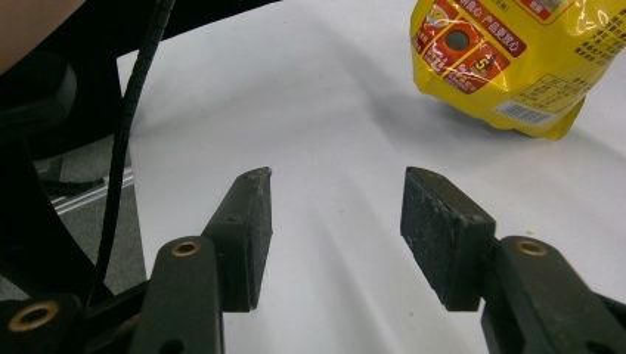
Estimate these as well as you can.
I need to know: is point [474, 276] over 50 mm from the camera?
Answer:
yes
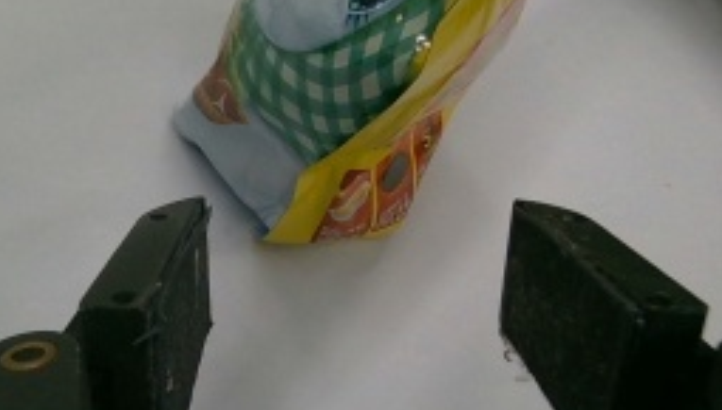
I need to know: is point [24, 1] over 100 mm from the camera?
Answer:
yes
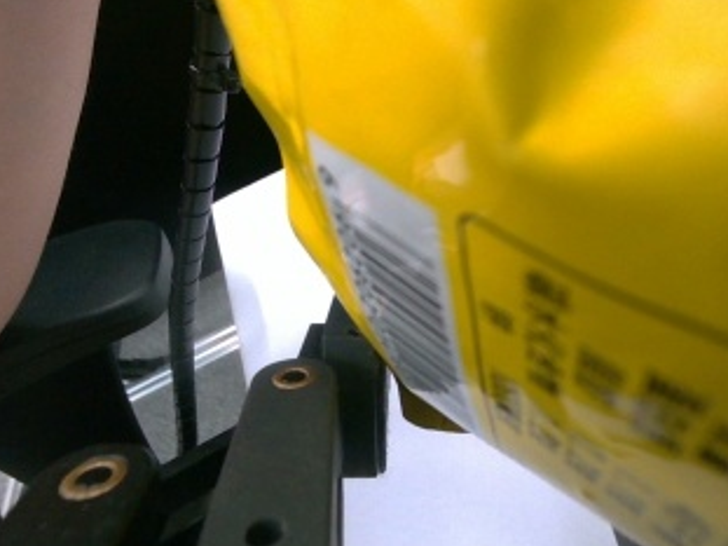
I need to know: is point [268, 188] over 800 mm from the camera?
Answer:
no
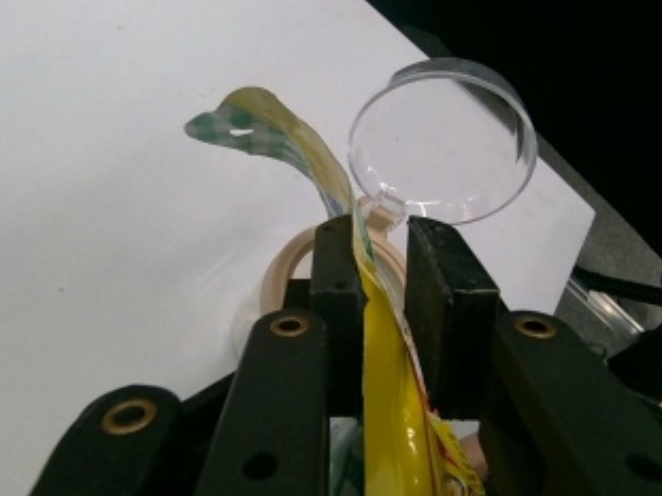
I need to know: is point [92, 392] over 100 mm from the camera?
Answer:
yes
